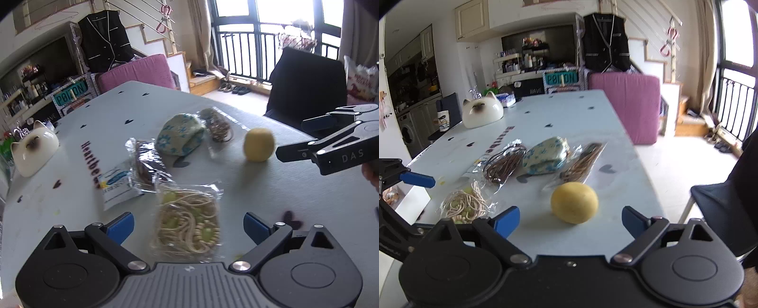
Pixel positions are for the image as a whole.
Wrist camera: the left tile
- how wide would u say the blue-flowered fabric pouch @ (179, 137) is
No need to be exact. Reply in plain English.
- From the image, the width of the blue-flowered fabric pouch @ (179, 137) is estimated at 10 centimetres.
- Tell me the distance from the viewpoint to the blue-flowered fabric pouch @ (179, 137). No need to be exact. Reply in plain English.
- Measured from the camera, the blue-flowered fabric pouch @ (179, 137) is 30 centimetres away.
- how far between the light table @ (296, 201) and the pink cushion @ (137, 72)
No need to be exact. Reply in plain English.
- Going straight from the light table @ (296, 201) to the pink cushion @ (137, 72) covers 175 centimetres.
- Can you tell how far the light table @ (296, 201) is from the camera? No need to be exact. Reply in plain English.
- The distance from the camera to the light table @ (296, 201) is 20 centimetres.
